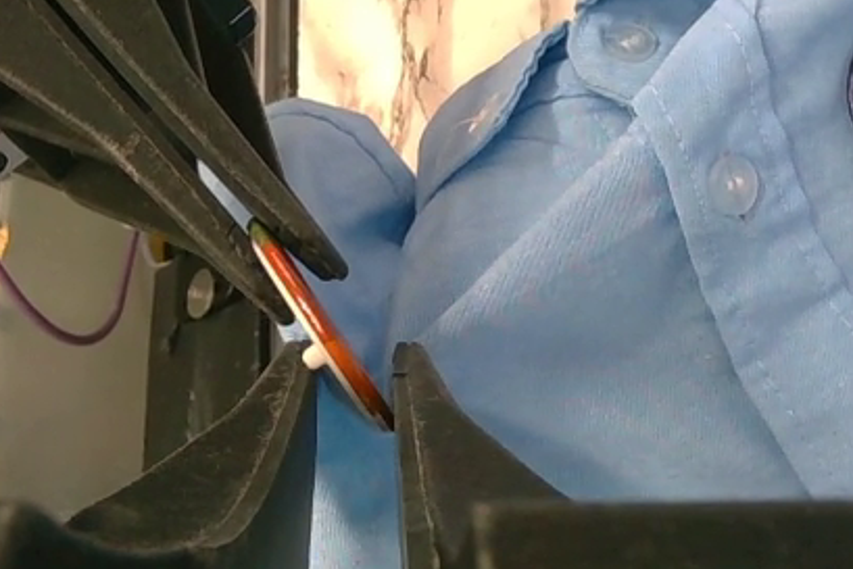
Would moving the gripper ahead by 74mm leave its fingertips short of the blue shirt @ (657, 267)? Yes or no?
no

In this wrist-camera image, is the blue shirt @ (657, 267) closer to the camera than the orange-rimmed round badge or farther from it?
farther

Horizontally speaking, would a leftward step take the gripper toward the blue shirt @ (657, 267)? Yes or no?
no

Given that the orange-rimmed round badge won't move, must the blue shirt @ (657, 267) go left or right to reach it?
left

